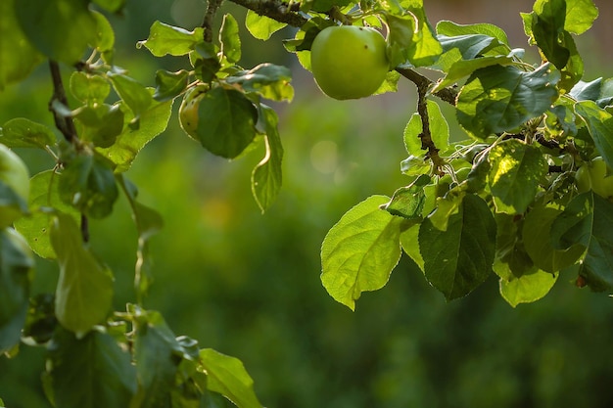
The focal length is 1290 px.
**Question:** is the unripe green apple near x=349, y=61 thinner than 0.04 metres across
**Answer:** No.

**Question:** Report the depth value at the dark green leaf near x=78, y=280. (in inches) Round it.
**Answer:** 34 inches.

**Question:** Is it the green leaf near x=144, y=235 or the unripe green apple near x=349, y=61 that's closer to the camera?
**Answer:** The green leaf.

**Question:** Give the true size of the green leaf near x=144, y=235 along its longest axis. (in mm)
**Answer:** 86 millimetres.

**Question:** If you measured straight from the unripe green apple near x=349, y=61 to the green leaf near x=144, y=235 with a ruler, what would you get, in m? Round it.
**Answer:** 0.26 metres.

